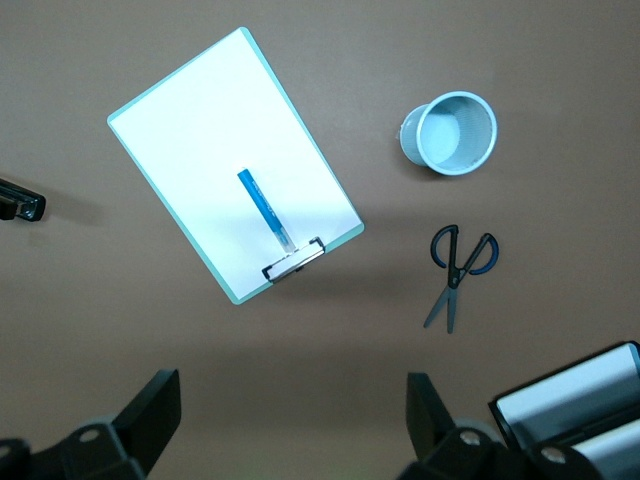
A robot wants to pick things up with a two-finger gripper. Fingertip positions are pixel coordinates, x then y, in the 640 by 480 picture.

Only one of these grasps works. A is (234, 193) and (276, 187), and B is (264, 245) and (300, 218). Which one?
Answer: A

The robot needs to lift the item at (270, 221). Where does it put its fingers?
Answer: [[250, 210], [274, 197]]

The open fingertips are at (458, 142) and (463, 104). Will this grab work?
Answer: No

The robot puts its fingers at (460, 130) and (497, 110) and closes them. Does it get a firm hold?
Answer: Yes

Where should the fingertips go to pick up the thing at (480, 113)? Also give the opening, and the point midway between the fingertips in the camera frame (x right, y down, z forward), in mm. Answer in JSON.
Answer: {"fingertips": [[454, 123], [488, 90]], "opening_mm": 54, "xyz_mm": [174, -157, 449]}

